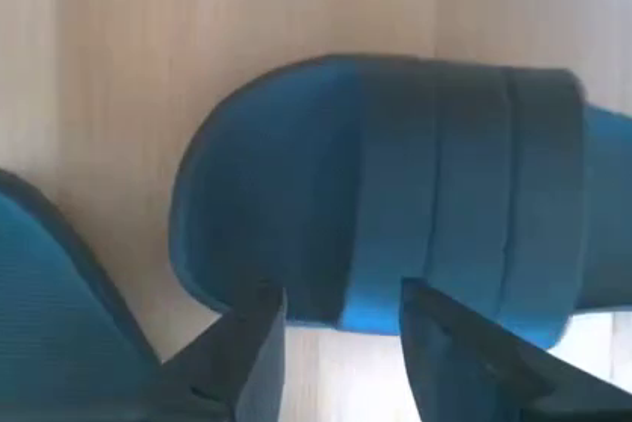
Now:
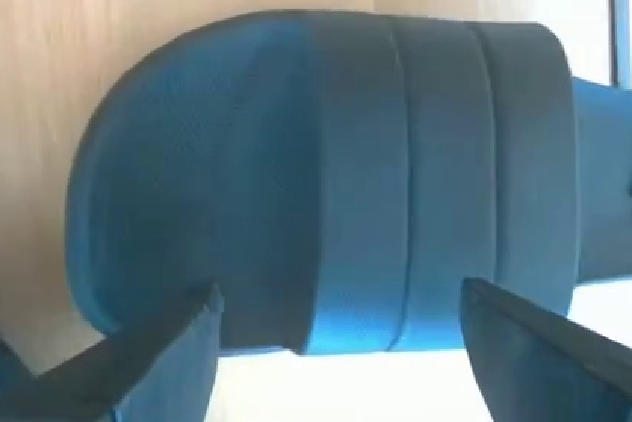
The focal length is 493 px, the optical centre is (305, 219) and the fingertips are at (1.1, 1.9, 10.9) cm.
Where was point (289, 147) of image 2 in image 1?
[340, 162]
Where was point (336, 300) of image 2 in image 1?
[365, 292]
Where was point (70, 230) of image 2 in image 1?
[174, 218]
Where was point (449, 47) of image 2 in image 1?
[479, 92]
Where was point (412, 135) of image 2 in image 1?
[439, 163]
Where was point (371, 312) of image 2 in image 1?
[392, 303]
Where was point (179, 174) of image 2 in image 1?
[255, 178]
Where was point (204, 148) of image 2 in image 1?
[276, 159]
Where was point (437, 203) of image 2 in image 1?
[455, 216]
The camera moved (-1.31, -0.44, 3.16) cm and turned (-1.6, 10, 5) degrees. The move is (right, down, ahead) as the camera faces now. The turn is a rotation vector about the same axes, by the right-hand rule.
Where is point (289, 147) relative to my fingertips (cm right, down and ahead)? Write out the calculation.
In image 1: (340, 162)
Lens distortion: small
Corrected for the turn = (340, 162) rotated by (1.6, -10, -5) degrees = (248, 149)
Parallax in x = 248 - 289 = -41 px
Pixels from centre = 248 - 305 = -57 px
Depth = (focal length × move right - pixels from centre × move ahead) / parallax = (493 × (-1.31) - (-57) × 3.16) / (-41) = (-645.83 - (-180.12)) / (-41) = -465.71 / (-41) = 11.4 cm
Right of the camera = (x - centre x) × depth / focal length = (289 - 305) × 11.4 / 493 = -0.4 cm
Down from the camera = (y - centre y) × depth / focal length = (147 - 219) × 11.4 / 493 = -1.7 cm
From the fingertips = (right, down, depth) - fingertips = (-0.4, -1.7, 11.4) - (1.1, 1.9, 10.9) = (-1.5, -3.6, 0.5) cm
Between the fingers? no
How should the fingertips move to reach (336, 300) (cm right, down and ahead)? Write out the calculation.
In image 1: (365, 292)
Lens distortion: small
Corrected for the turn = (365, 292) rotated by (1.6, -10, -5) degrees = (284, 276)
Parallax in x = 284 - 336 = -52 px
Pixels from centre = 284 - 305 = -21 px
Depth = (focal length × move right - pixels from centre × move ahead) / parallax = (493 × (-1.31) - (-21) × 3.16) / (-52) = (-645.83 - (-66.36)) / (-52) = -579.47 / (-52) = 11.1 cm
Right of the camera = (x - centre x) × depth / focal length = (336 - 305) × 11.1 / 493 = 0.7 cm
Down from the camera = (y - centre y) × depth / focal length = (300 - 219) × 11.1 / 493 = 1.8 cm
From the fingertips = (right, down, depth) - fingertips = (0.7, 1.8, 11.1) - (1.1, 1.9, 10.9) = (-0.4, -0.1, 0.2) cm
Between the fingers? yes
